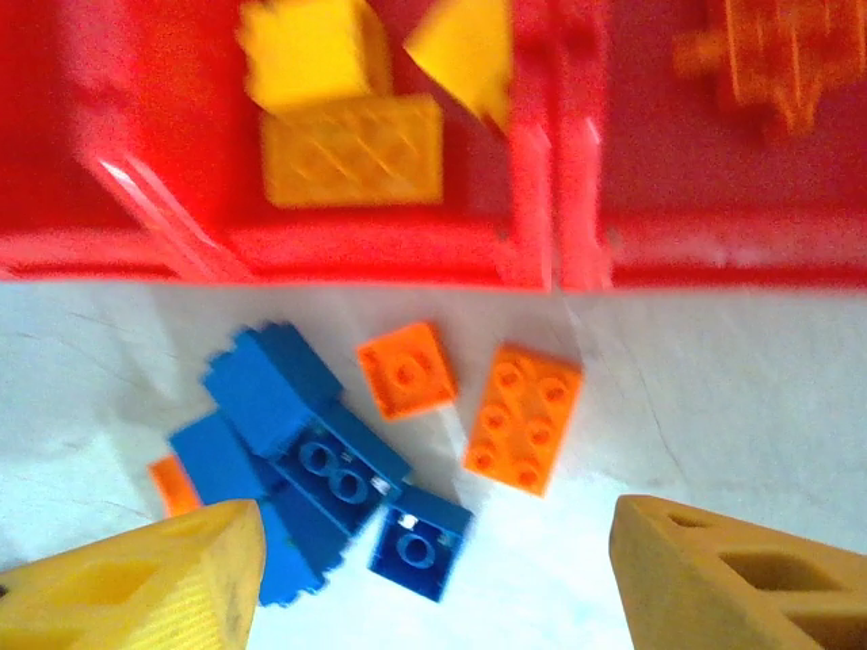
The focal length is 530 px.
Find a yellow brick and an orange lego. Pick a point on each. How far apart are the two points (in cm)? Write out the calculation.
Yellow brick: at (314, 50), depth: about 17.0 cm
Orange lego: at (531, 393), depth: about 18.6 cm
Difference in the image plane: about 13.4 cm
Depth difference = 18.6 - 17.0 = 1.6 cm
Straight-line distance = sqrt(difference in the image plane^2 + depth difference^2) = sqrt(13.4^2 + 1.6^2) = 13.5 cm
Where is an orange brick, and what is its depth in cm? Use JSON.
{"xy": [167, 473], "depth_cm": 24.4}
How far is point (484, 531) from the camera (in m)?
0.220
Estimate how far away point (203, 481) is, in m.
0.218
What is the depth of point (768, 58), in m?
0.146
